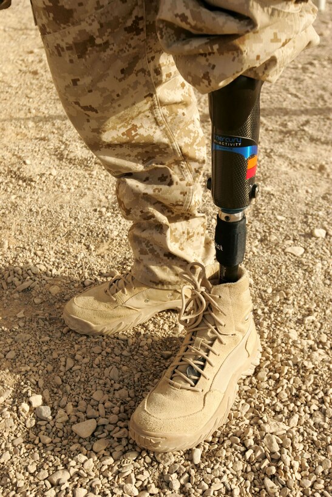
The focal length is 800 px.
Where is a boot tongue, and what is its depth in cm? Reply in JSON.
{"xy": [197, 344], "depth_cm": 109.9}
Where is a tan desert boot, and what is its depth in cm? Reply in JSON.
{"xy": [201, 366], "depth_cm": 109.2}
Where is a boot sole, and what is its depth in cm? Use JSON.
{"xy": [212, 422], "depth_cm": 106.7}
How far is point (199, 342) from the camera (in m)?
1.10
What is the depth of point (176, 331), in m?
1.24
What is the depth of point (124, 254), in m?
1.41
